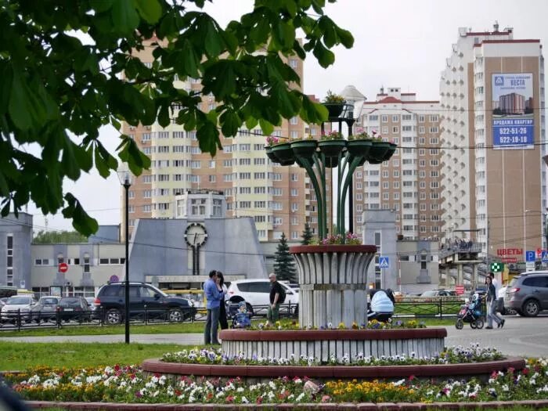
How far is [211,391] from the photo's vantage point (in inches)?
439

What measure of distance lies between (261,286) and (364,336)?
31786mm

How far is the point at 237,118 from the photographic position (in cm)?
793

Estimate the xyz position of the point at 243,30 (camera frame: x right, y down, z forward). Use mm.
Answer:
(-220, -1280, 7551)

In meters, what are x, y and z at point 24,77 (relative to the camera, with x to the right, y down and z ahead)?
(-1.22, -0.62, 5.06)

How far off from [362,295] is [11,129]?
32.0ft

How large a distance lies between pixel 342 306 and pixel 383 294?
22.4 ft

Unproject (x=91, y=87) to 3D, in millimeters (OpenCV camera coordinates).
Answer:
(-1226, -793, 6934)

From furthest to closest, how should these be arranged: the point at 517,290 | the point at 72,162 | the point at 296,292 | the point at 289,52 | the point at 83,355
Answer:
the point at 296,292
the point at 517,290
the point at 83,355
the point at 289,52
the point at 72,162

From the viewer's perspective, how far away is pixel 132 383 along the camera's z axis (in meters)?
12.1

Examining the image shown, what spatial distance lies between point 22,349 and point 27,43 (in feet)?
56.7

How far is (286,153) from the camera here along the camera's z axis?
16.3 meters

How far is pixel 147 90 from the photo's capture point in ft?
28.5

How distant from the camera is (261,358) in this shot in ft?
43.0

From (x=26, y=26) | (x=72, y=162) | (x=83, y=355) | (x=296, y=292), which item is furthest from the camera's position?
(x=296, y=292)

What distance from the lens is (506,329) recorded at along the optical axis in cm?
3061

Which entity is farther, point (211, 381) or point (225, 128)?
point (211, 381)

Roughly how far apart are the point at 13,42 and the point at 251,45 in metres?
2.37

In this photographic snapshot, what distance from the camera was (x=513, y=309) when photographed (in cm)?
3900

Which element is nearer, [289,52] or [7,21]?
[7,21]

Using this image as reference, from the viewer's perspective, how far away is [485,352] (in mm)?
13820

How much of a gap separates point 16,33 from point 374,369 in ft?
23.4

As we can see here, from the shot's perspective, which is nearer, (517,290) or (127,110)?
(127,110)
